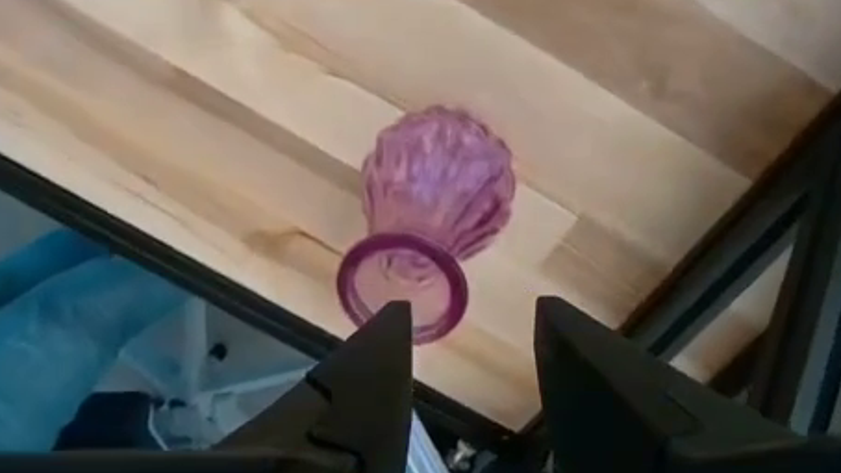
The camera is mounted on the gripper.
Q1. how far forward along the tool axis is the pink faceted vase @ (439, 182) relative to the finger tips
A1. Estimated 10.1cm.

